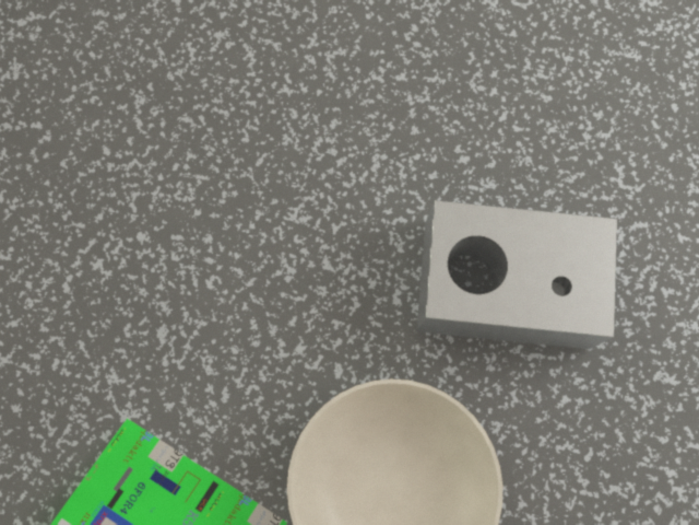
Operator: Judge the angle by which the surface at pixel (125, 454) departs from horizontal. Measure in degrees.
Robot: 11
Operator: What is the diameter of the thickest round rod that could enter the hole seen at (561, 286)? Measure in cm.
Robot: 1.6
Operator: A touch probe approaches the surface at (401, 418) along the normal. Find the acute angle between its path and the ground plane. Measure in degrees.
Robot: 56
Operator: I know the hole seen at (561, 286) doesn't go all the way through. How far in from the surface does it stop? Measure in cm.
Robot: 2.2
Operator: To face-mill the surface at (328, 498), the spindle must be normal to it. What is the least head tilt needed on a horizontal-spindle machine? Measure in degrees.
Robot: 60
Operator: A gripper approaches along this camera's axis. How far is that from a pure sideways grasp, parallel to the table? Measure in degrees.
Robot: 76
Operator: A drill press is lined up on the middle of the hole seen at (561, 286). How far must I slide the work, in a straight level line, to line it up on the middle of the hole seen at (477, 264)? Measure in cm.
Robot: 6.4
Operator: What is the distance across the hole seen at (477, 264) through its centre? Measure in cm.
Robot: 4.6
